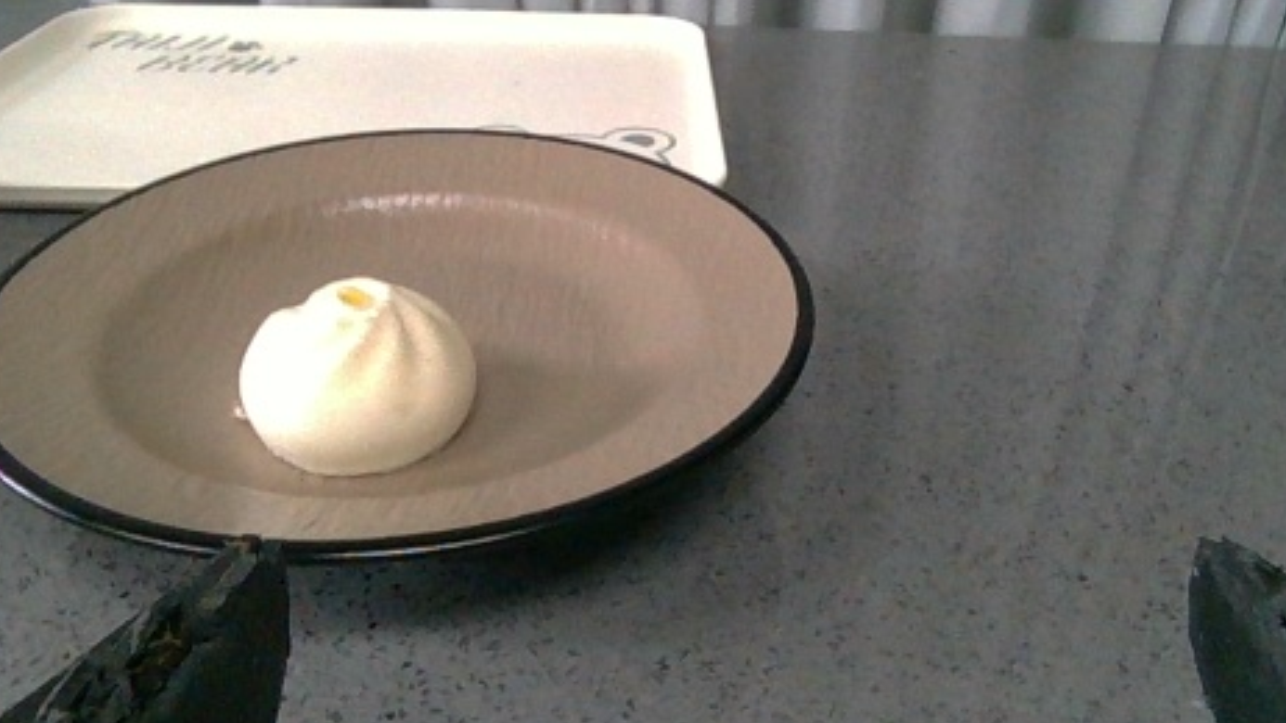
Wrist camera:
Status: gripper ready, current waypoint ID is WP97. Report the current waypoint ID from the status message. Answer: The current waypoint ID is WP97.
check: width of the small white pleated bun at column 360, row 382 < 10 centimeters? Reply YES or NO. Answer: YES
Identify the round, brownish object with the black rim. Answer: It is a plate.
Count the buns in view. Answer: One bun.
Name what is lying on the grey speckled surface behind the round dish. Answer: A cream rectangular tray.
